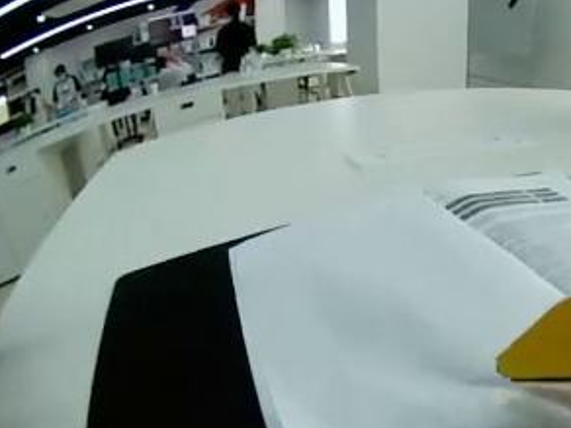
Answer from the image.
Q: What's the difference between how far pixel (444,43) is and how far pixel (169,427) is from the camera?
A: about 8.4 feet
Q: For my depth test, please say which of pixel (137,90) and pixel (527,348) is the farther object.
A: pixel (137,90)
Q: How far does pixel (417,63) lie from the point of view of this shot?
A: about 9.1 feet
Q: I'd like to know which is nearer the camera: pixel (392,116) or pixel (124,4).
A: pixel (392,116)
Q: Please estimate how far pixel (137,90) lies from pixel (124,4).
A: about 6.9 feet
